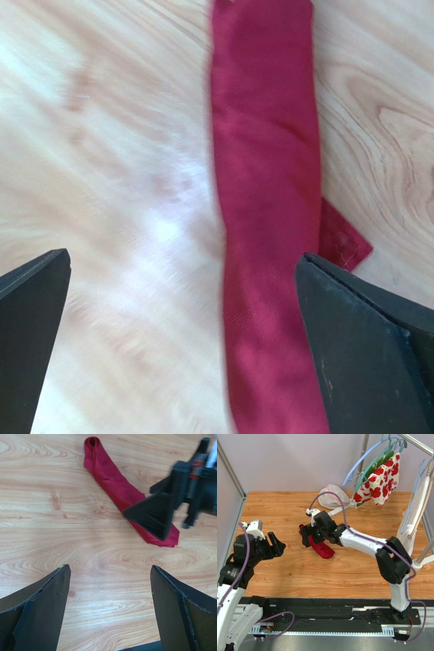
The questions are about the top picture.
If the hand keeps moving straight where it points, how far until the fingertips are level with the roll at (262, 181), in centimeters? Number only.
7

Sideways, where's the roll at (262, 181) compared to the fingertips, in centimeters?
right: 4

